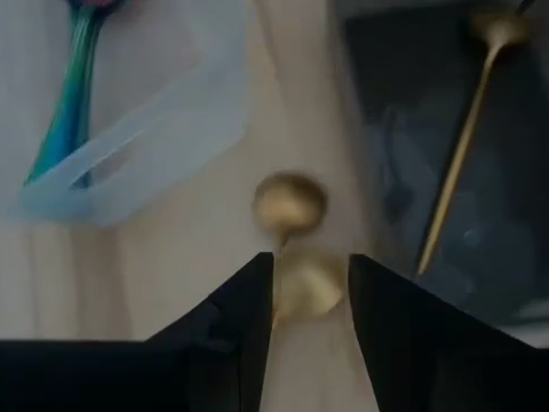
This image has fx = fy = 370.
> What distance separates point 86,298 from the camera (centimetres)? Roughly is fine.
20 cm
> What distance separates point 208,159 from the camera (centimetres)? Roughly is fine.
22 cm
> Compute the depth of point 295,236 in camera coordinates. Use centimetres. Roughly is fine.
20 cm
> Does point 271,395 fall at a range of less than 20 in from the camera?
yes
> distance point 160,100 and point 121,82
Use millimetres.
29 mm
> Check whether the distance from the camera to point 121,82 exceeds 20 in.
no
